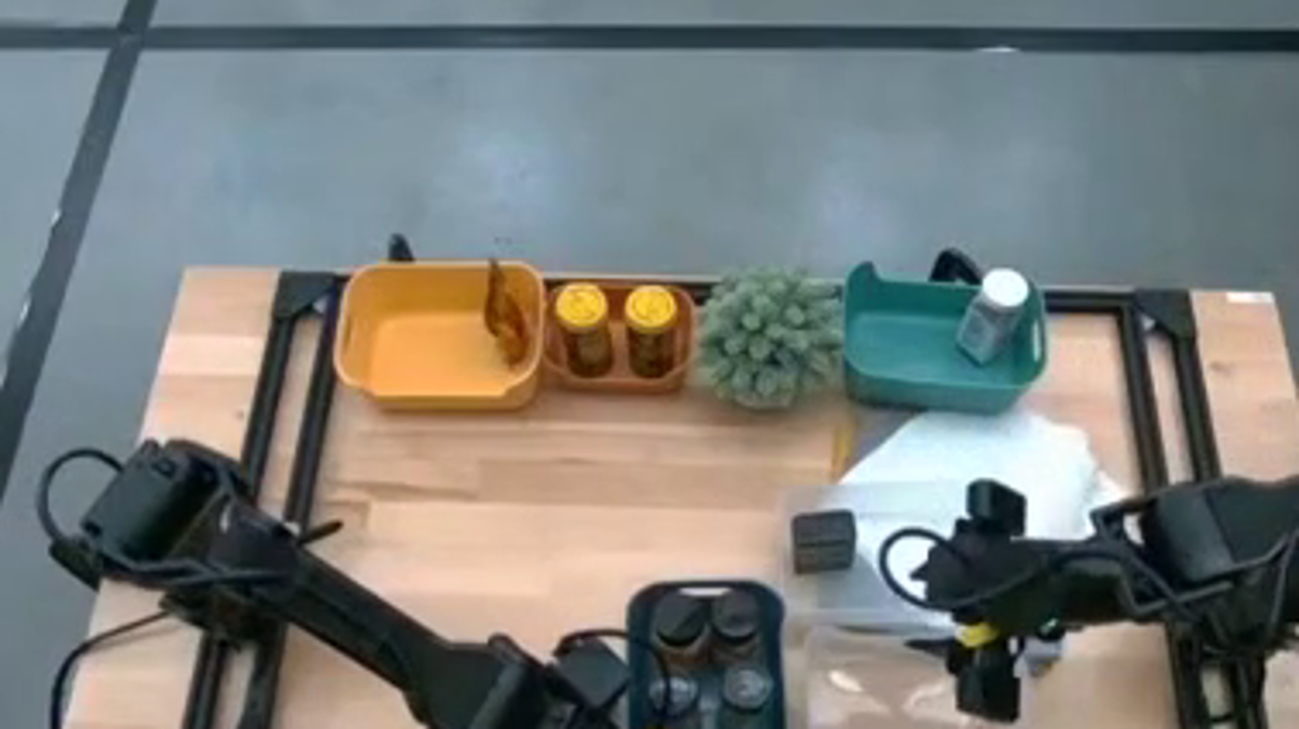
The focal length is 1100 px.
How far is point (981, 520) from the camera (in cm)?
84.2
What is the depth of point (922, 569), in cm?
89.8
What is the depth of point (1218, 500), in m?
0.698
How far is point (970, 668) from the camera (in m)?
0.797
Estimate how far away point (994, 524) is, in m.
0.844
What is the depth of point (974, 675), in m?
0.795
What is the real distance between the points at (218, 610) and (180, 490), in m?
0.250
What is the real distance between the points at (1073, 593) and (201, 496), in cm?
55.5
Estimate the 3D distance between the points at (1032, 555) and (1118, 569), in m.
0.060
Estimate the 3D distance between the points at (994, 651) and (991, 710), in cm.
4.7
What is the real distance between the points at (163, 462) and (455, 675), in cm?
22.5
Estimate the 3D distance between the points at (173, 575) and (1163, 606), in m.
0.612
